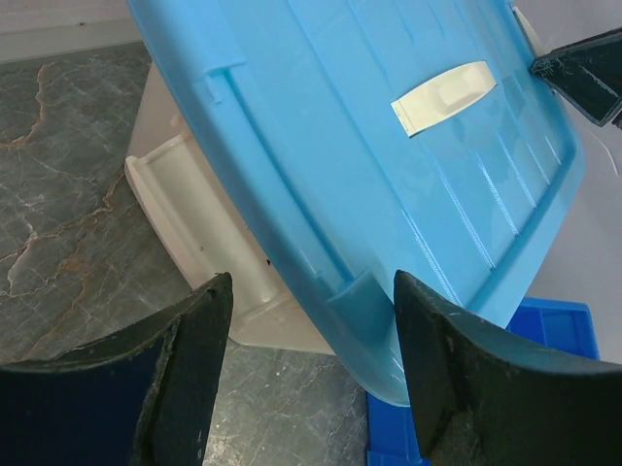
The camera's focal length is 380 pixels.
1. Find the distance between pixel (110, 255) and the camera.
~0.263 meters
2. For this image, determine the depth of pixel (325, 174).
~0.150 meters
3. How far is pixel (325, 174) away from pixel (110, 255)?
~0.190 meters
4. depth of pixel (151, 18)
~0.126 meters
